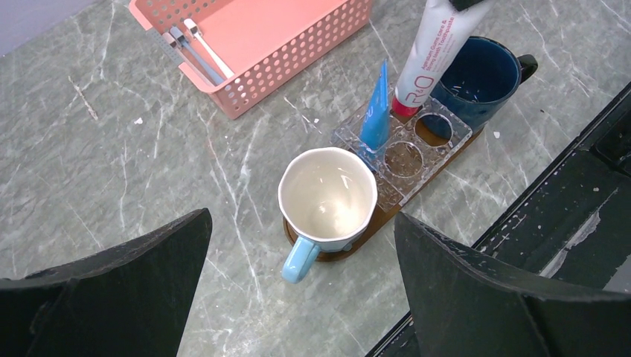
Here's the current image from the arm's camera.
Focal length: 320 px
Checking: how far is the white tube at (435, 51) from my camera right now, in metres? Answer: 0.244 metres
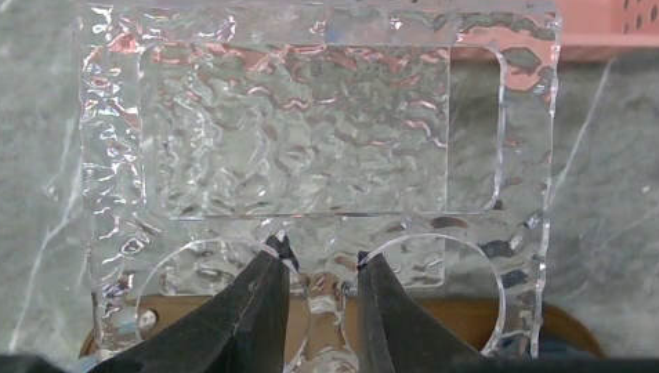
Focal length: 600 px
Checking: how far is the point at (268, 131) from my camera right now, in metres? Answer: 0.148 metres
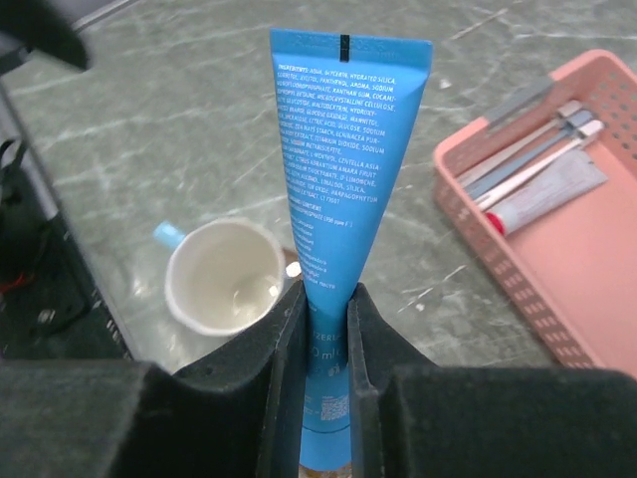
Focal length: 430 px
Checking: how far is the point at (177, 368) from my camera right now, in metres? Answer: 0.426 metres
